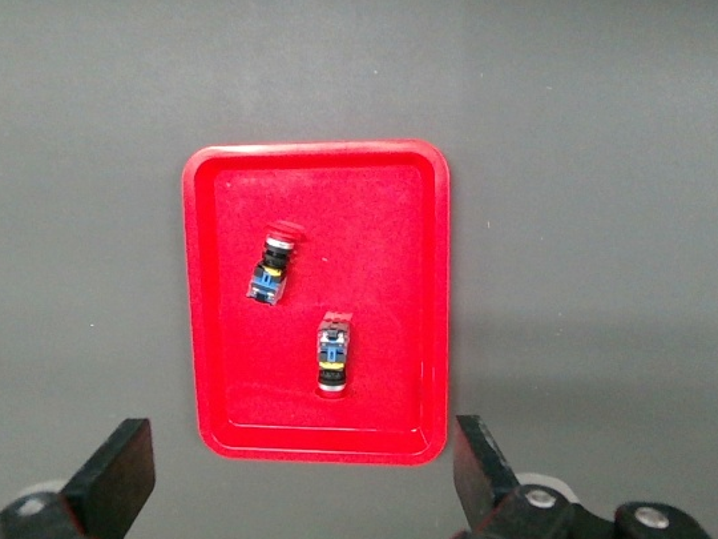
Q: Along the direction of approach, how far does the red tray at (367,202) lie ahead of the tips? Report lengths in centimeters. No need to be exact.
A: 37 cm.
Q: how much left or right till im lined up with the red tray
Report lengths in centimeters. No need to be exact.
A: Right 4 cm.
